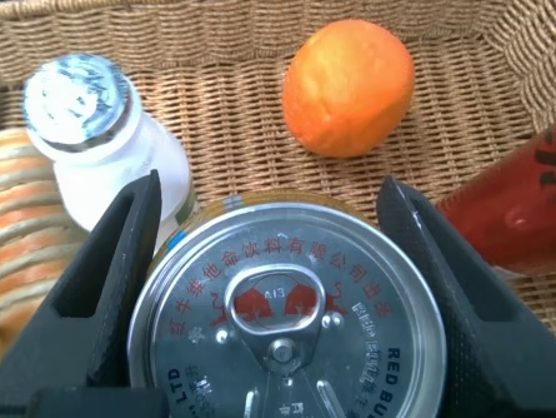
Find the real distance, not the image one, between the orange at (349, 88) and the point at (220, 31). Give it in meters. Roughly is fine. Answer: 0.11
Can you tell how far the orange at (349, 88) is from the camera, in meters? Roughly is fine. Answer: 0.21
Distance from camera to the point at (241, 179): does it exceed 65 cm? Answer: no
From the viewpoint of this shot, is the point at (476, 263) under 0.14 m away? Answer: yes
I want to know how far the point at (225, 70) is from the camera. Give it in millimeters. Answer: 293
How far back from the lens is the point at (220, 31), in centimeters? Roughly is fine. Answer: 27
